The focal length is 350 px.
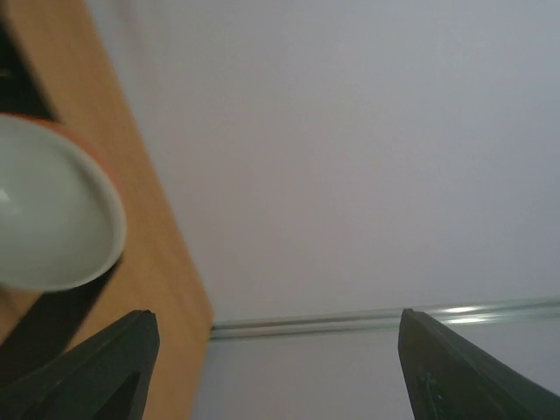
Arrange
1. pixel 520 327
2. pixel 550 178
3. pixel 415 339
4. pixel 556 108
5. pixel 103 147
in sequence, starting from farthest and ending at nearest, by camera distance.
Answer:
pixel 520 327
pixel 550 178
pixel 556 108
pixel 103 147
pixel 415 339

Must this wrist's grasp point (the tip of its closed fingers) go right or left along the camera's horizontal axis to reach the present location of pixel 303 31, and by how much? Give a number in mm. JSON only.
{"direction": "right", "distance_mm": 29}

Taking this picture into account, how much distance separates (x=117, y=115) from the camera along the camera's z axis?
409 mm

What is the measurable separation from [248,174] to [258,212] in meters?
0.069

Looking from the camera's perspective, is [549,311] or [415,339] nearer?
[415,339]

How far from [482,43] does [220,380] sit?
65.3cm

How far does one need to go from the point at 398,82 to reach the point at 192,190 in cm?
32.7

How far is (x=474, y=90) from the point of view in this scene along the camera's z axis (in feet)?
1.379

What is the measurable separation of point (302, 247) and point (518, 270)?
371 millimetres

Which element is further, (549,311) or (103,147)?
(549,311)

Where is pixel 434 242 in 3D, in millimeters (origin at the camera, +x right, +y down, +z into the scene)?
(256, 57, 558)

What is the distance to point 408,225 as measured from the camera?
542 millimetres

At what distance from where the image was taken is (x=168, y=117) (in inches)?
18.42

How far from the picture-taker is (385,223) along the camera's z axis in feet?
1.782

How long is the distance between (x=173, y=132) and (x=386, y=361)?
20.28 inches

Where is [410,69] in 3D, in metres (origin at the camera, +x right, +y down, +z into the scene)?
(0.161, -0.167, 0.413)

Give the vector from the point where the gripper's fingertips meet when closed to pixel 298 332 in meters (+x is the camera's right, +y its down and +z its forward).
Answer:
(0.041, 0.210, 0.577)

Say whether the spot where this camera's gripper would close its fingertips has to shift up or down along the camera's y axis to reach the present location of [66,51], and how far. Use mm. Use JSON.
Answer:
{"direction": "up", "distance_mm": 189}

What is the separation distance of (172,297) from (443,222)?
0.423m

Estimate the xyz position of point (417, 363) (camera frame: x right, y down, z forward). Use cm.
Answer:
(3.5, 3.9, 8.4)

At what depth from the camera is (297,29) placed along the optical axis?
398mm

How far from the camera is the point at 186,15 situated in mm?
397

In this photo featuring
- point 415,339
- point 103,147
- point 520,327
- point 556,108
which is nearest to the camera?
point 415,339

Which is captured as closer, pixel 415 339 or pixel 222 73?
pixel 415 339

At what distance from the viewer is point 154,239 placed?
45.9 cm

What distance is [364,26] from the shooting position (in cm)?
39.1

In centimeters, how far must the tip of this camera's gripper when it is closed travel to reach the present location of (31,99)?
29.6
